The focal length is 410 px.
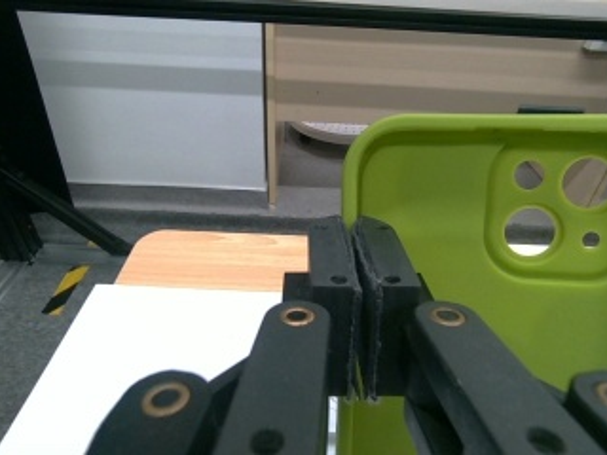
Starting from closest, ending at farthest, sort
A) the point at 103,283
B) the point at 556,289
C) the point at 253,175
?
the point at 556,289 < the point at 103,283 < the point at 253,175

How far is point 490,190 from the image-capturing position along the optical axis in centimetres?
12.7

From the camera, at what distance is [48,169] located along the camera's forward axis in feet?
3.832

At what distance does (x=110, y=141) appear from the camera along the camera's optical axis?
1357 millimetres

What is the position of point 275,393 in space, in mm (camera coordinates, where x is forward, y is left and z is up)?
(54, 4, -22)

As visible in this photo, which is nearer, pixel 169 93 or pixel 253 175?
pixel 169 93

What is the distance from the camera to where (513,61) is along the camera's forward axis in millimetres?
1214

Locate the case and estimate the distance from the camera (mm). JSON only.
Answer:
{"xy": [520, 275], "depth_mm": 133}

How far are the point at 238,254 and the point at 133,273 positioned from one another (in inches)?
3.54

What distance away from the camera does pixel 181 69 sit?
1213 millimetres

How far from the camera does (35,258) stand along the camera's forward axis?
1.269 metres

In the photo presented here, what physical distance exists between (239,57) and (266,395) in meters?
1.266

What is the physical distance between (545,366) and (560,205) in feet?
0.182

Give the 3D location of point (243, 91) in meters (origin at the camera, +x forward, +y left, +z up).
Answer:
(1.257, 0.183, 0.416)

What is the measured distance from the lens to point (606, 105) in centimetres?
128.2

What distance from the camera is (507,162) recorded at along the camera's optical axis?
0.123 metres

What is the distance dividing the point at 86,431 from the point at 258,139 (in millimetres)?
1202

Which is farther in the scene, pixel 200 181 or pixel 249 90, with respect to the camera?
pixel 200 181
